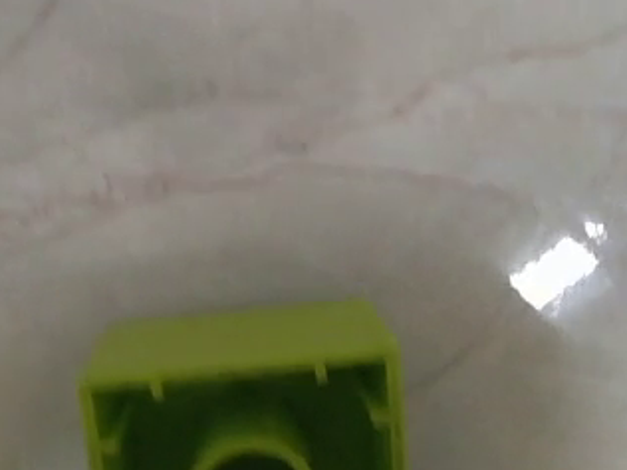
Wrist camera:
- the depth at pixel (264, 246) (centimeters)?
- About 9.6 cm.
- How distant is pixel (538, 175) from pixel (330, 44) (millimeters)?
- About 30 mm.
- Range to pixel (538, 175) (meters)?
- It's roughly 0.098 m from the lens.
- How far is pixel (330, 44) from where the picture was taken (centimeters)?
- Close to 9.3 cm.
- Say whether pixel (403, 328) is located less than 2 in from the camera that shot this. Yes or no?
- No
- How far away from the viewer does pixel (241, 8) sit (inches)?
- 3.6 in or so.
